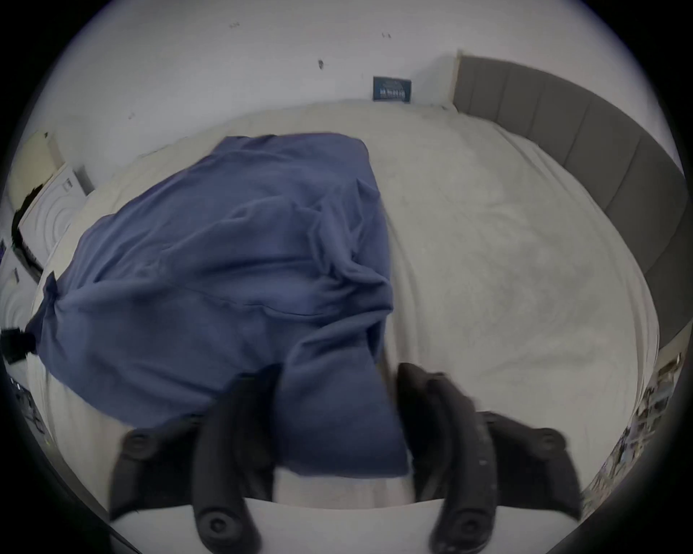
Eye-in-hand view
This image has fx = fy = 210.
Looking through the camera, the spot at pixel (200, 302) is about twelve centimetres away.
Of the spot at pixel (413, 272) and the spot at pixel (466, 361), the lower depth value goes to the spot at pixel (466, 361).
Looking at the spot at pixel (233, 356) and the spot at pixel (489, 242), the one further back is the spot at pixel (489, 242).
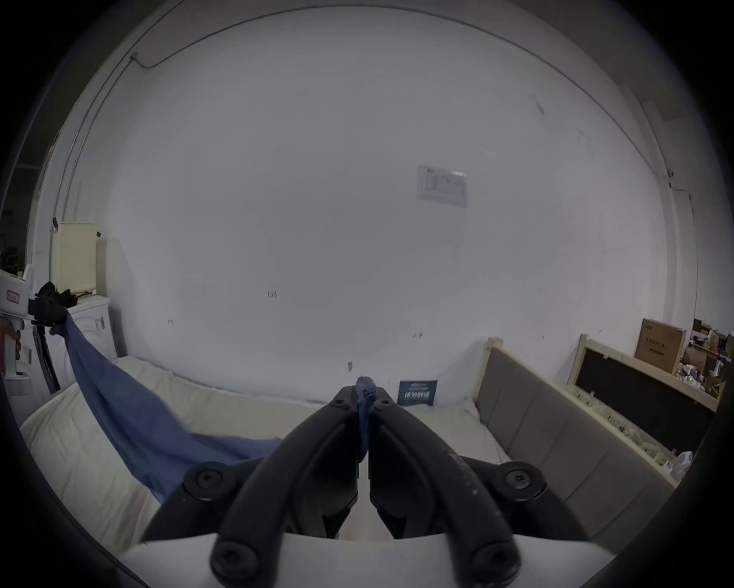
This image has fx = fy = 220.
Looking through the camera, the spot at pixel (310, 395) is about ninety centimetres away.
Of the spot at pixel (405, 348) and the spot at pixel (365, 485), the lower depth value goes to the spot at pixel (365, 485).
Looking at the spot at pixel (518, 253) and the spot at pixel (516, 422), the one further back is the spot at pixel (518, 253).
